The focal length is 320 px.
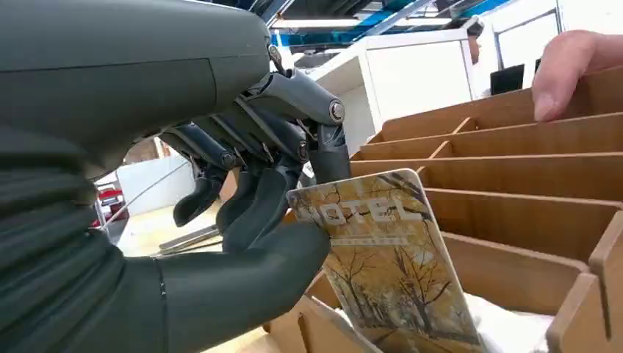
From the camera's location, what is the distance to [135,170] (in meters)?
1.269
